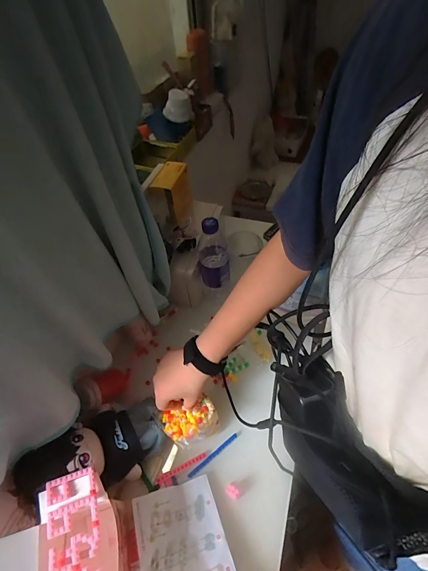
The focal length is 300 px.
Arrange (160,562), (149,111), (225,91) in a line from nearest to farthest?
(160,562) < (149,111) < (225,91)

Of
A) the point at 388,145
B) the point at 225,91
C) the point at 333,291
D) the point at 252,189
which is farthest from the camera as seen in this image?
the point at 252,189

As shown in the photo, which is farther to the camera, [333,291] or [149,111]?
[149,111]

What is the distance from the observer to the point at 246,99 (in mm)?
1245

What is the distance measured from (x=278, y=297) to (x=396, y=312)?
0.698 ft

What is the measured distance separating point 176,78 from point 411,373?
967mm

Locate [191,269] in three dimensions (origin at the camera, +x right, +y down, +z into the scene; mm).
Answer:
(-48, -34, 635)

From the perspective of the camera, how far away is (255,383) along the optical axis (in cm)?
59.7

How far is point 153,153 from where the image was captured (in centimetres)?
77.8

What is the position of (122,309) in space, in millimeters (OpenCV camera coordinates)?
(-159, 42, 521)

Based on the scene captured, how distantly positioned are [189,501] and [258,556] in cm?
12.3

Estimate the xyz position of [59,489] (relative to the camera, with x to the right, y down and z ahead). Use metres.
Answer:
(-0.207, 0.274, 0.401)

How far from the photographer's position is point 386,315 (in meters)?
0.209

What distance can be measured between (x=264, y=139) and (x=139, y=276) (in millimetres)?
1274

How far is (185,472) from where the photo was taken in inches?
19.27

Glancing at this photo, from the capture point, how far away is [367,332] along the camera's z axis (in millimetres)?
230

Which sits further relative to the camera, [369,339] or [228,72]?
[228,72]

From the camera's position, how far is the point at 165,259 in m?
0.654

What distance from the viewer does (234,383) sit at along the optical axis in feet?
1.942

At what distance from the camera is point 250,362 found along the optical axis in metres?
0.608

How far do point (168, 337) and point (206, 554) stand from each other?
1.206ft

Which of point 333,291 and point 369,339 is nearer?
point 369,339
